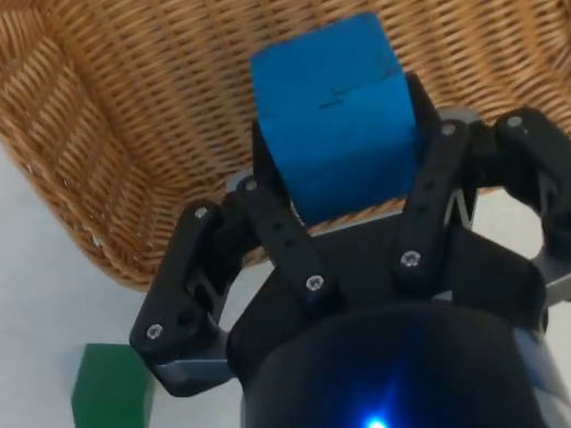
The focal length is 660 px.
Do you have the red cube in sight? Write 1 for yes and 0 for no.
0
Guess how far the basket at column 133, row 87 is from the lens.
0.348 m
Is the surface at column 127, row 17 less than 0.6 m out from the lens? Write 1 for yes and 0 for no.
1
